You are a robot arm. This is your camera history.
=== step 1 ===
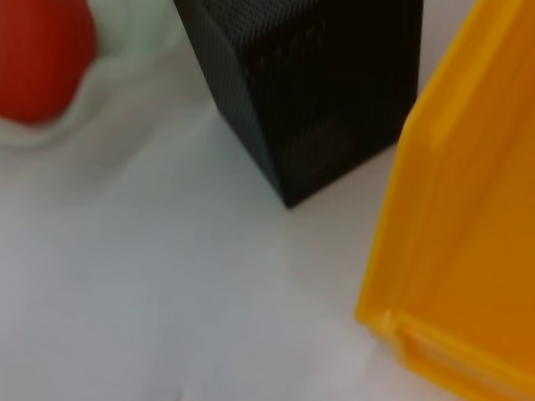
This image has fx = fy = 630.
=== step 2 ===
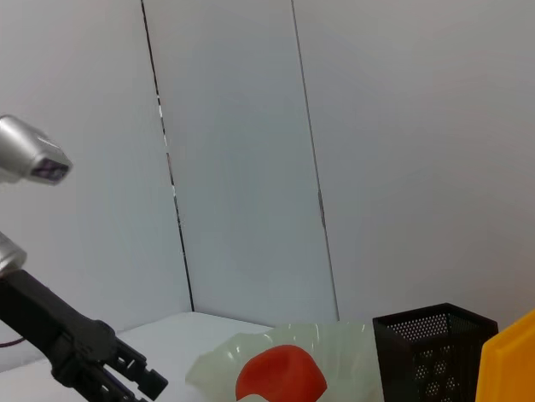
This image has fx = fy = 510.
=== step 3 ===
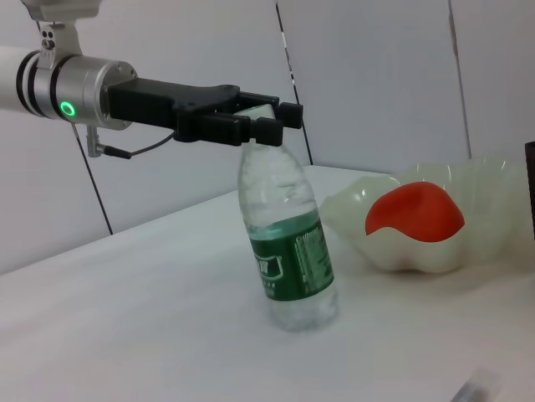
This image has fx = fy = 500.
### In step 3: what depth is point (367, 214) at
It's about 49.6 centimetres away.

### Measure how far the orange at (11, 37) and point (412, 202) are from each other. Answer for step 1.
Close to 21.5 centimetres.

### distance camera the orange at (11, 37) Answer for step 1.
Looks like 29.9 centimetres.

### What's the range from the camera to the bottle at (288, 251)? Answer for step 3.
Around 38.2 centimetres.

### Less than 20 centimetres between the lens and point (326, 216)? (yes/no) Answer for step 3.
no

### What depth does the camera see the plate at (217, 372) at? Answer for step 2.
54.9 centimetres or so.

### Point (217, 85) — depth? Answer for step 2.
Maybe 84.2 centimetres.

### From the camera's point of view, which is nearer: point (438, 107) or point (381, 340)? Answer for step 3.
I'd say point (381, 340).

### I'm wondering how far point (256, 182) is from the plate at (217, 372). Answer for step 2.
33.2 centimetres or so.

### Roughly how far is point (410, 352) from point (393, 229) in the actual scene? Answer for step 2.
Roughly 26.6 centimetres in a straight line.

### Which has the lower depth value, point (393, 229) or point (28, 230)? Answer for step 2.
Point (393, 229), by the look of it.

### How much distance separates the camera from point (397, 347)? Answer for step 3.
Close to 35.6 centimetres.

